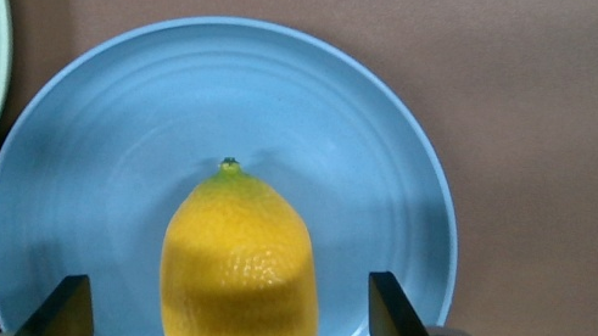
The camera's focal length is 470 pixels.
Which way is the blue plate located at (356, 117), left or right of the gripper jaws? Reply in plain English.
=> For the blue plate located at (356, 117), it's right.
Could you estimate how far the lemon located at (238, 295) is from the camera, in inches? Reply in plain English.
=> Estimated at 6 inches.
What vertical jog, in the tool frame, puts the fingertips in line with the blue plate located at (356, 117), in inches? Reply in plain English.
=> Around 2 inches up, I think.
